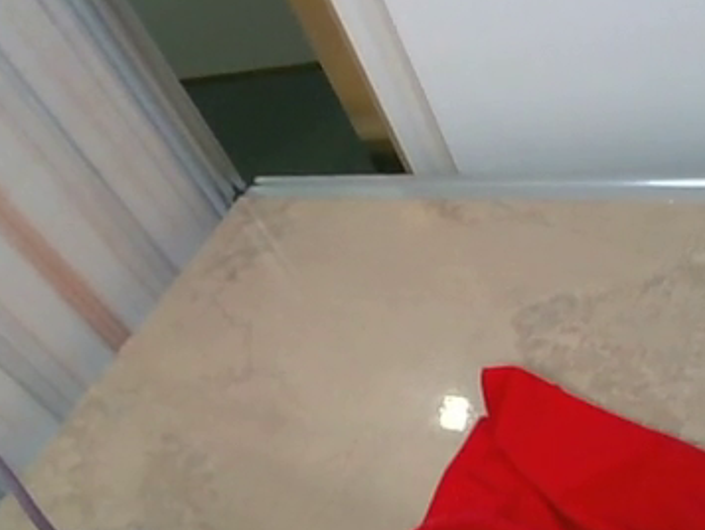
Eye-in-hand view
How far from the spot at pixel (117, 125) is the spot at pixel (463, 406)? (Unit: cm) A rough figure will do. 56
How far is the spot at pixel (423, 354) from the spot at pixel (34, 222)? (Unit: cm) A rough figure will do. 48
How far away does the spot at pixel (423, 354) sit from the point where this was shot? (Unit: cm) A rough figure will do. 67
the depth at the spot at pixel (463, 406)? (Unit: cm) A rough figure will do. 61
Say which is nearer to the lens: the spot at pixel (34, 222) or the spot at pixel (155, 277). spot at pixel (34, 222)
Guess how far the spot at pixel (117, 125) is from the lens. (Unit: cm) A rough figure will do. 93
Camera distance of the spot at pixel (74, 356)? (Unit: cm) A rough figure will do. 91
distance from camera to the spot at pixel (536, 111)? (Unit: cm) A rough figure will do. 82
